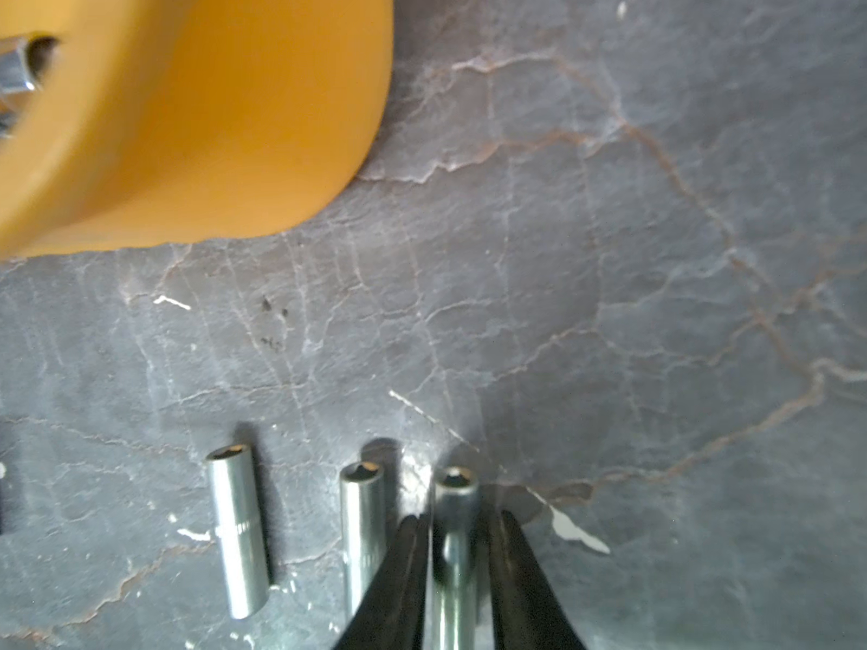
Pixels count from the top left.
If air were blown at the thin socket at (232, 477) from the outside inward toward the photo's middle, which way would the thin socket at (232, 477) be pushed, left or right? right
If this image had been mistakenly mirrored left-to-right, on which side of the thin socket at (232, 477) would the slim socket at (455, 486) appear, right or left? left
